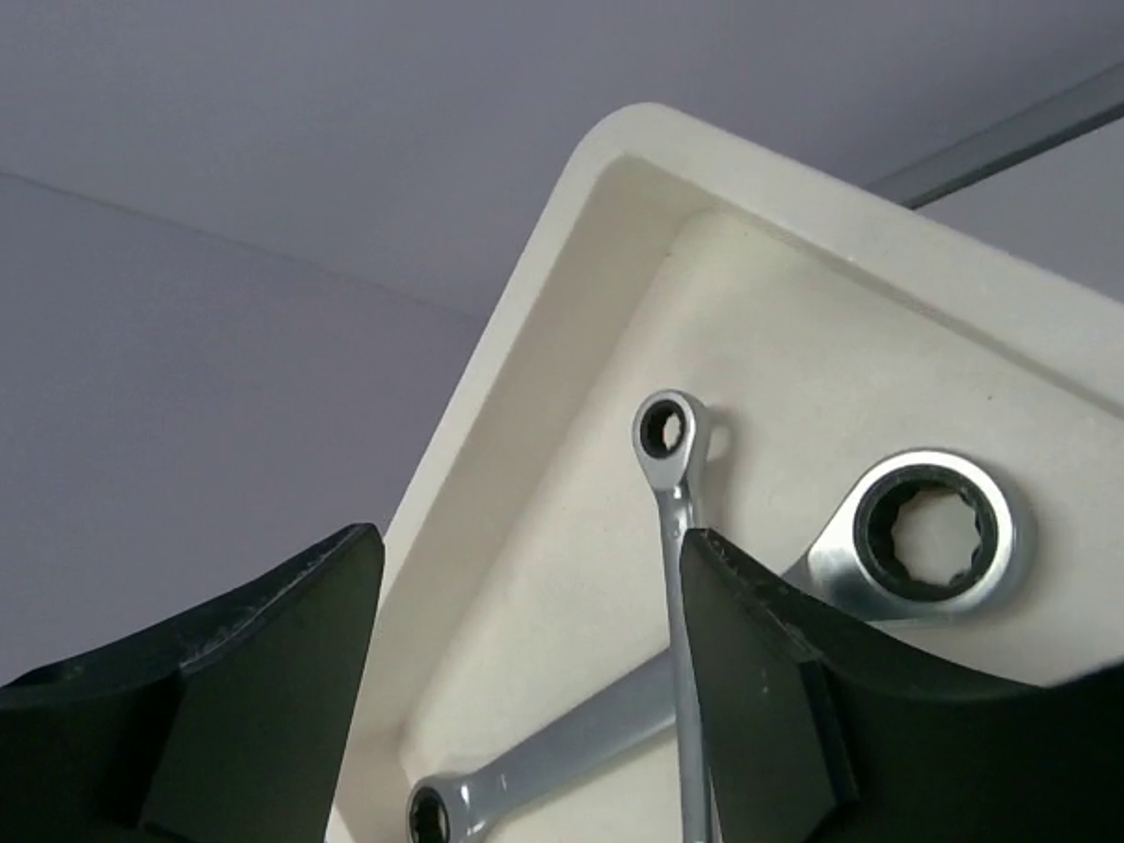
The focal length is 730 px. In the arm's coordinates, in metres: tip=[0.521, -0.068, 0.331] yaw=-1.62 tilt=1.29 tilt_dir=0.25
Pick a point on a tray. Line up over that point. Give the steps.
Tray: at (581, 242)
Going straight down, the gripper lands at: (704, 570)
Gap right in the picture ≈ -0.014 m
Gap up in the picture ≈ 0.090 m
Picture right, in the arm's axes = (cos(yaw), sin(yaw)) = (cos(-1.62), sin(-1.62)) = (-0.049, -0.999)
Picture up, in the arm's axes = (-sin(yaw), cos(yaw)) = (0.999, -0.049)
Move = gap right · picture right + gap up · picture up = -0.014 · (-0.049, -0.999) + 0.090 · (0.999, -0.049) = (0.091, 0.010) m
Goal = tip + move = (0.521, -0.068) + (0.091, 0.010) = (0.612, -0.058) m
Length of the move = √(0.091² + 0.010²) = 0.092 m
Lined up to begin with (within 0.02 m)? 0.092 ≥ 0.02, so no
